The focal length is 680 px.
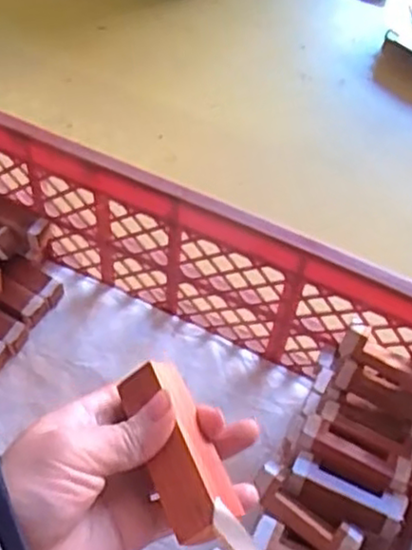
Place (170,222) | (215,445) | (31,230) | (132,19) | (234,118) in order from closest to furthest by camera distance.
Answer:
(215,445), (170,222), (31,230), (234,118), (132,19)

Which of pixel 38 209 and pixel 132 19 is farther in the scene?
pixel 132 19

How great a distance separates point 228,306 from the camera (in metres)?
0.614

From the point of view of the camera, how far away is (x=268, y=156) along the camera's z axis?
0.783m

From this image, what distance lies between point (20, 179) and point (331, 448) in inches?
13.50

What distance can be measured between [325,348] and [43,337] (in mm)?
261

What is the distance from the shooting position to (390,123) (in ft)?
2.790

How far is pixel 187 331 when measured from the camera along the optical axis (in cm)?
65.3

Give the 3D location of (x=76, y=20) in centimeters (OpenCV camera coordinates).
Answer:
(-17.8, -34.8, 90.2)

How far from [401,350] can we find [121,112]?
0.450m

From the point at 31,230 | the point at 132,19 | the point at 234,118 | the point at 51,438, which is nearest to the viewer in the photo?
the point at 51,438

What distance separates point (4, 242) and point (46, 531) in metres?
0.393

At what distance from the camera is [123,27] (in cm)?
90.2

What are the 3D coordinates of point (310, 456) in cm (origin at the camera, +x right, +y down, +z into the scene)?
(7.4, 12.5, 49.8)

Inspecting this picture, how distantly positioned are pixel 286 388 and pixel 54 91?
1.554ft

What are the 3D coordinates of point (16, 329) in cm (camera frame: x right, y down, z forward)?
(-16.7, 4.6, 62.0)

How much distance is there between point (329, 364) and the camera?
571mm

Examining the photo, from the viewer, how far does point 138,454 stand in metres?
0.304

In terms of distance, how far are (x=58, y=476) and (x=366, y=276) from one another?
0.292m

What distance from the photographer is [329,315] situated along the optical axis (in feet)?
1.815

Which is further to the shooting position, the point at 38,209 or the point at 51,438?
the point at 38,209

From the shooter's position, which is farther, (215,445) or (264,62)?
(264,62)

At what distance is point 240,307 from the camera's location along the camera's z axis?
0.605 m
